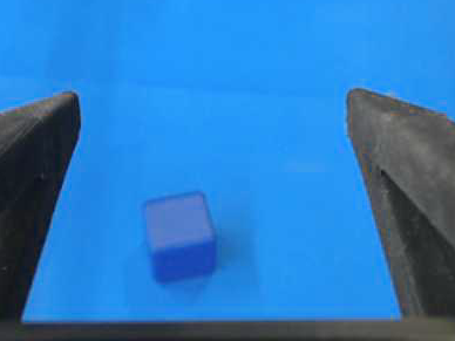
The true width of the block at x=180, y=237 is 4.0 cm.
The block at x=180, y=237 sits 45.6 cm from the camera.
